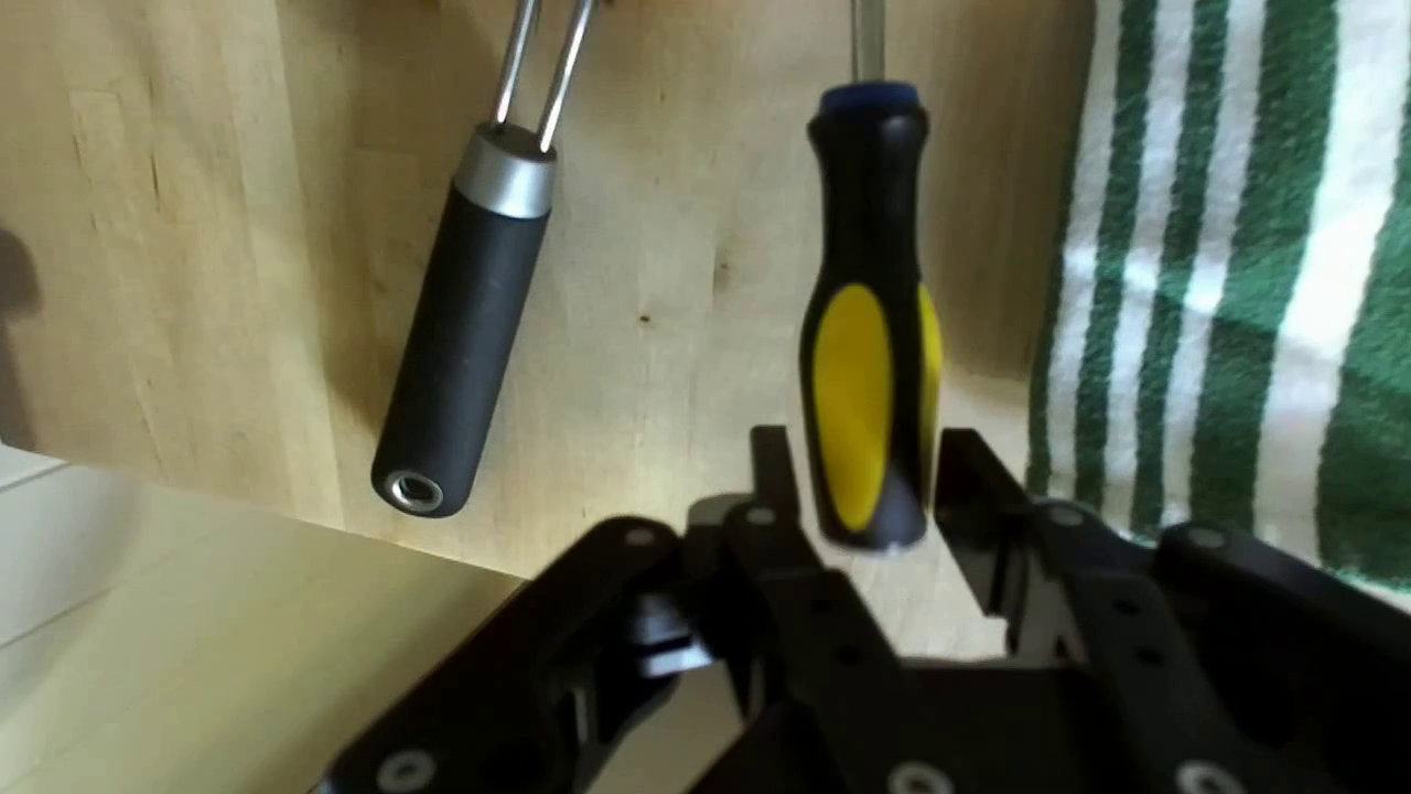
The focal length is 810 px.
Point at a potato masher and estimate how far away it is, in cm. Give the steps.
Location: (464, 331)
Opposite edges: (435, 239), (534, 267)
Size in pixels = √((534 − 435)² + (267 − 239)²) = 103 px
True size ≈ 2.7 cm
Depth = focal length × true size ÷ size in pixels = 810 × 2.7 ÷ 103 = 21.2 cm
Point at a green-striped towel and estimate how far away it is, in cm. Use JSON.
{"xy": [1214, 308], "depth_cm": 16.8}
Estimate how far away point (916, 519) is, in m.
0.152
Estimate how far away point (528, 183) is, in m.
0.206
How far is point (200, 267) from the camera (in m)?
0.283
